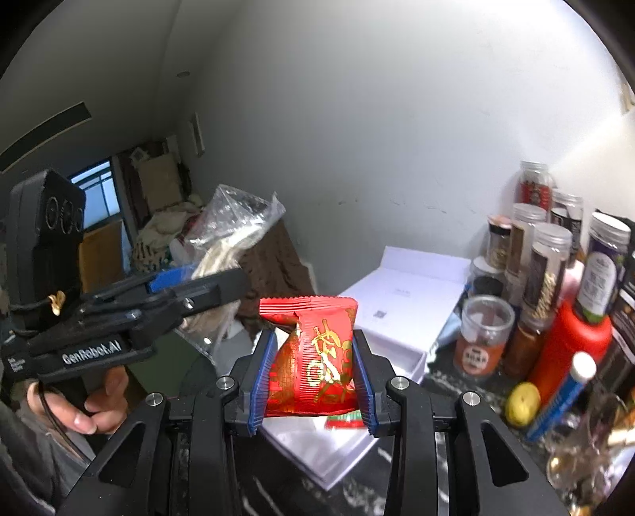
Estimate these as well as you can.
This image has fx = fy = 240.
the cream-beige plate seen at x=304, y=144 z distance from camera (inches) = Cream-beige plate not visible.
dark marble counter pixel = x=444, y=372
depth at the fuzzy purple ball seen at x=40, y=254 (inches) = Can't see any fuzzy purple ball.
